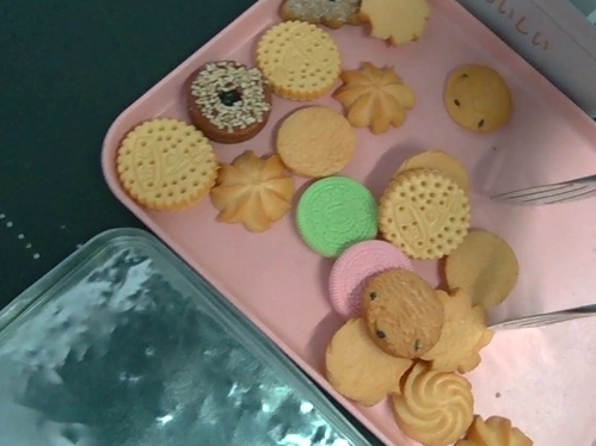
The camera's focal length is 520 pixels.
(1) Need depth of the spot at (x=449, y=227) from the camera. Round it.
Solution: 0.26 m
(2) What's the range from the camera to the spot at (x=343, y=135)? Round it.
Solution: 0.28 m
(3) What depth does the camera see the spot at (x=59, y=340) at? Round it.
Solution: 0.25 m
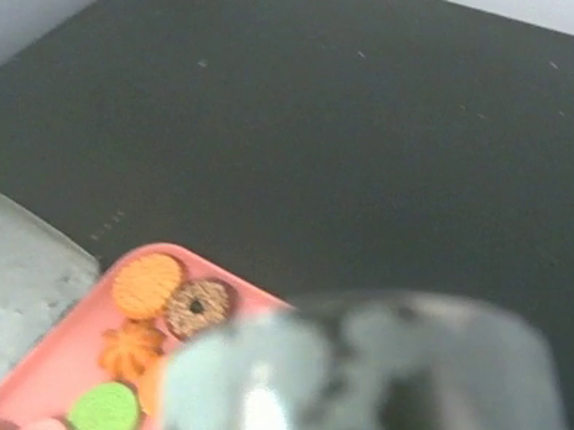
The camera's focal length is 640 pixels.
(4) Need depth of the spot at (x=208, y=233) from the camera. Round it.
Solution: 0.48 m
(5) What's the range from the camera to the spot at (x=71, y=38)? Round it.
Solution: 0.68 m
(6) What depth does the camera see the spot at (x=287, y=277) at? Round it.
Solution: 0.44 m
